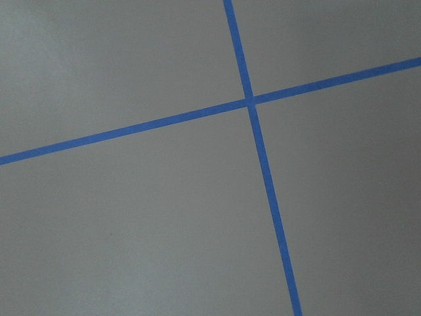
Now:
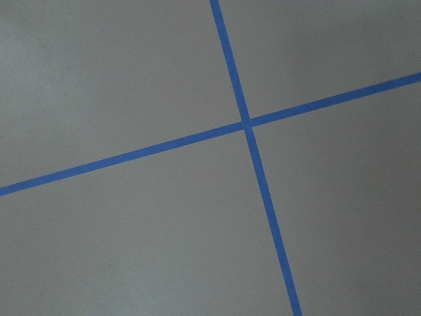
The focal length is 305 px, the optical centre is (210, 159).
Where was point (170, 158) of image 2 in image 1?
[173, 133]
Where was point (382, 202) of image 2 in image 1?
[380, 183]
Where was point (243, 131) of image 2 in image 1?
[246, 108]
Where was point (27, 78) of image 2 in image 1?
[35, 49]
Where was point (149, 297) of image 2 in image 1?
[148, 268]
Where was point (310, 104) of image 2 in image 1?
[314, 84]
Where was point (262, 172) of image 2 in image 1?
[263, 150]
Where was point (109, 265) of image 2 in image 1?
[109, 236]
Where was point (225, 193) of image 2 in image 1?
[226, 169]
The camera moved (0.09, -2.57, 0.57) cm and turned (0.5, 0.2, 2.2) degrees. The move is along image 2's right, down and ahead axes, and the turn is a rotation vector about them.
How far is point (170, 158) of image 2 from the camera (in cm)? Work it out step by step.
Match in image 1: (173, 133)
Lens distortion: small
Corrected for the turn = (173, 133) rotated by (-0.5, -0.2, -2.2) degrees = (171, 137)
Shift in y = 137 − 158 = -21 px
Pixels from centre = 137 − 159 = -22 px
Depth = (focal length × move down − pixels from centre × move ahead) ÷ shift = (305 × (-2.57) − (-22) × 0.57) ÷ (-21) = (-783.85 − (-12.54)) ÷ (-21) = -771.31 ÷ (-21) = 36.7 cm
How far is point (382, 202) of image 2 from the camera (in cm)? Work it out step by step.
Match in image 1: (380, 183)
Lens distortion: small
Corrected for the turn = (380, 183) rotated by (-0.5, -0.2, -2.2) degrees = (380, 179)
Shift in y = 179 − 202 = -23 px
Pixels from centre = 179 − 159 = 20 px
Depth = (focal length × move down − pixels from centre × move ahead) ÷ shift = (305 × (-2.57) − 20 × 0.57) ÷ (-23) = (-783.85 − 11.4) ÷ (-23) = -795.25 ÷ (-23) = 34.6 cm
